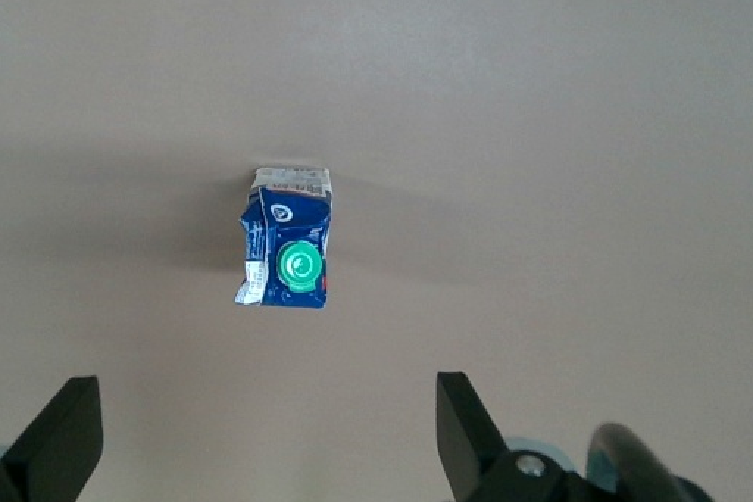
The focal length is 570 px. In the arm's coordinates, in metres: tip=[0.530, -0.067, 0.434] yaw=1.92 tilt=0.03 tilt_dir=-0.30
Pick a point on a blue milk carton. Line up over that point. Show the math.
Blue milk carton: pixel (288, 214)
Where the gripper would land: (295, 205)
Offset right in the image ≈ -0.005 m
Offset up in the image ≈ -0.006 m
Image right, in the arm's axes = (cos(yaw), sin(yaw)) = (cos(1.92), sin(1.92)) = (-0.342, 0.940)
Image up, in the arm's axes = (-sin(yaw), cos(yaw)) = (-0.940, -0.342)
Move = offset right × image right + offset up × image up = -0.005 × (-0.342, 0.940) + (-0.006) × (-0.940, -0.342) = (0.007, -0.003) m
Target = tip + move = (0.530, -0.067) + (0.007, -0.003) = (0.537, -0.070) m
Distance to move = √(0.007² + (-0.003)²) = 0.008 m
Lined up before the move (within 0.02 m)? 0.008 < 0.02, so yes
